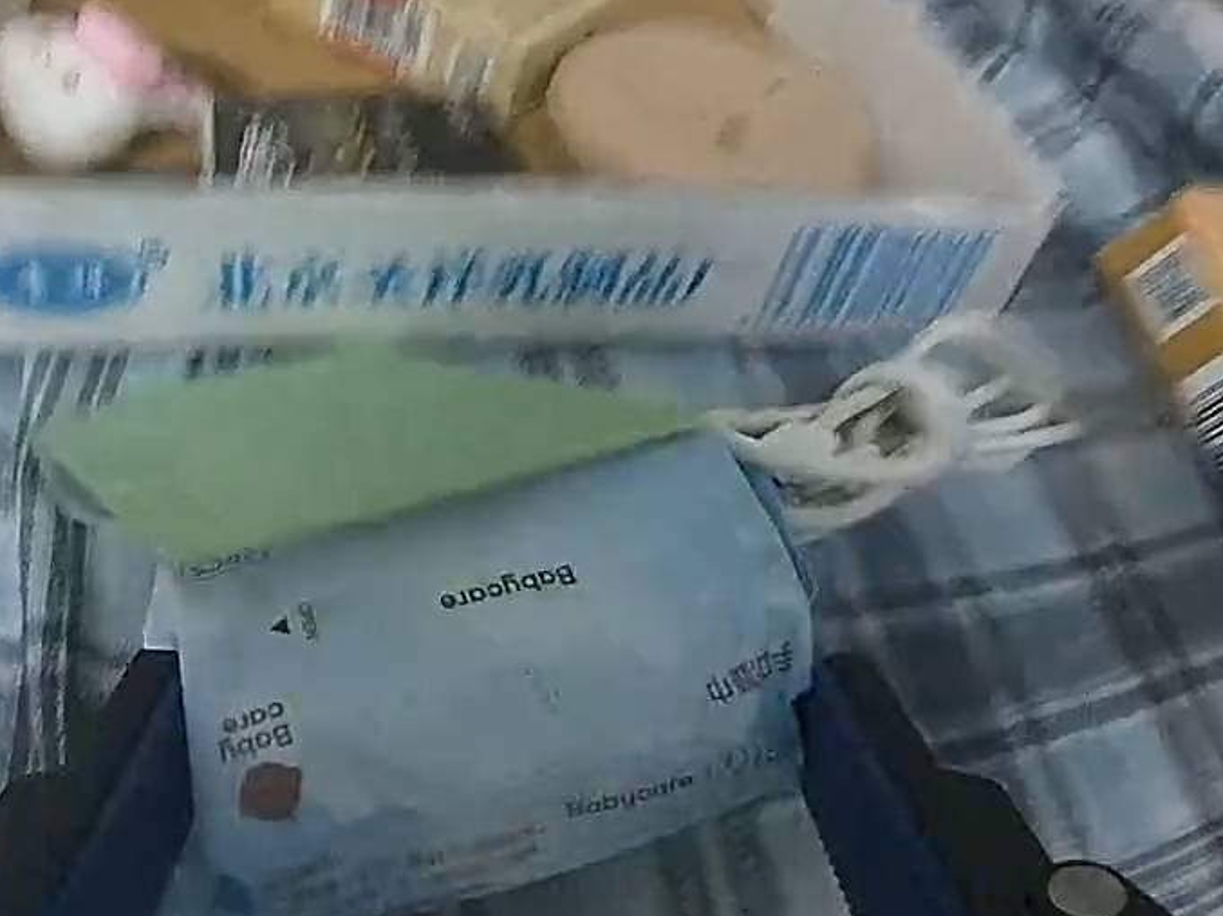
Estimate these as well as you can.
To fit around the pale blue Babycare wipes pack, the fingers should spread 1.7 in.
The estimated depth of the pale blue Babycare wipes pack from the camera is 4.6 in.
